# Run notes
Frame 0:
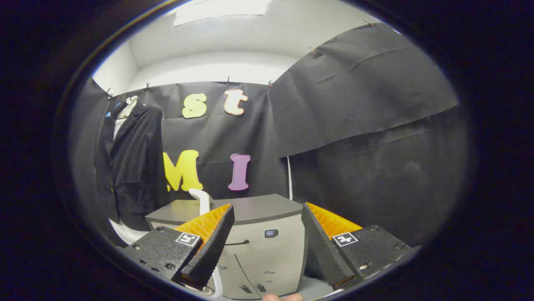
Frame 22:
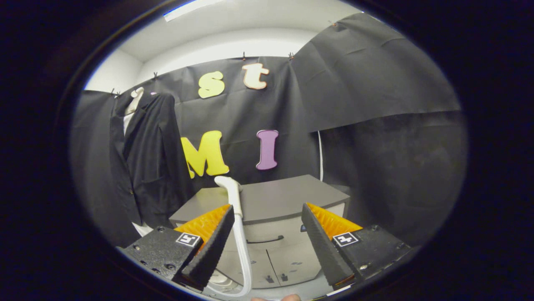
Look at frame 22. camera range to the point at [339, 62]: 0.442 m
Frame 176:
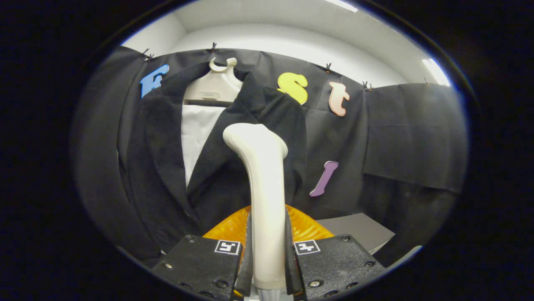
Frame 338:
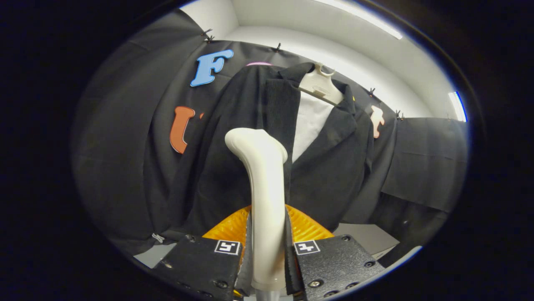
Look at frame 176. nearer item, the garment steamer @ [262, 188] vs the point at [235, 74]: the garment steamer @ [262, 188]
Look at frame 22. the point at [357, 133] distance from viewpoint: 0.580 m
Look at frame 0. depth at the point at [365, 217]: 0.428 m
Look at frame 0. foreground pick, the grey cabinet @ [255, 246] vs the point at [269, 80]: the grey cabinet @ [255, 246]
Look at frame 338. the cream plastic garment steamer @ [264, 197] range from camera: 0.111 m
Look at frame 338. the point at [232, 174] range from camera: 0.213 m
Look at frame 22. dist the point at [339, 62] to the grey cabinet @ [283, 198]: 0.746 m
